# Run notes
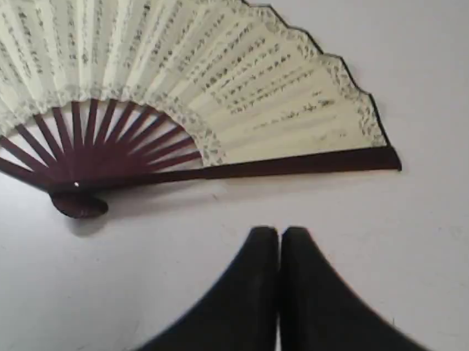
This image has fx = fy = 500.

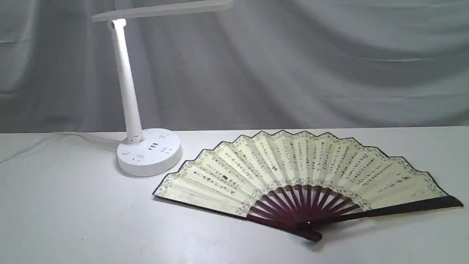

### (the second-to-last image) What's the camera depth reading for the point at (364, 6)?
about 0.597 m

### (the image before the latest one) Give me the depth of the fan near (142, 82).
about 0.538 m

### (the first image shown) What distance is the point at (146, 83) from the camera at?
about 0.537 m

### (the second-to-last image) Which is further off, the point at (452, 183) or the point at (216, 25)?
the point at (216, 25)

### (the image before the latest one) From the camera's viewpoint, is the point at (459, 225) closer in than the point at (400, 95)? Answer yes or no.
yes

